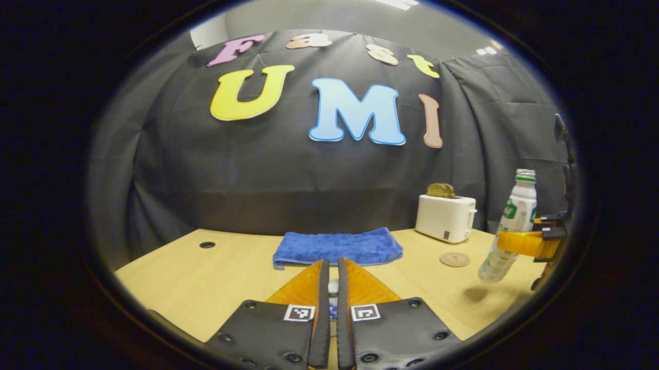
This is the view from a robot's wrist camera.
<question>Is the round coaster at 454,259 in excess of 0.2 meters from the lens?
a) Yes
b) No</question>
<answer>a</answer>
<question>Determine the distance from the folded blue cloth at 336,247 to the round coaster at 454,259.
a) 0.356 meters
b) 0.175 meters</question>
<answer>a</answer>
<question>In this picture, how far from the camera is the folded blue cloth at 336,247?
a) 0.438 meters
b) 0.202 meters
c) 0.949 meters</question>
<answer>a</answer>
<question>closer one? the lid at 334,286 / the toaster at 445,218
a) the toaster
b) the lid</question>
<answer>b</answer>
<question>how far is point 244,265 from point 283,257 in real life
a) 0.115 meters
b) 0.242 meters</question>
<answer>a</answer>
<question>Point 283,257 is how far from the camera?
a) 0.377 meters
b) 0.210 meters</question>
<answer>a</answer>
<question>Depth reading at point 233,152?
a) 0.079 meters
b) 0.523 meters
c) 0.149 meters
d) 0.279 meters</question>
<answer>b</answer>
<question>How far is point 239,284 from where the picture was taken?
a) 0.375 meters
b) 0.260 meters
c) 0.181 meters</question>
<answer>b</answer>
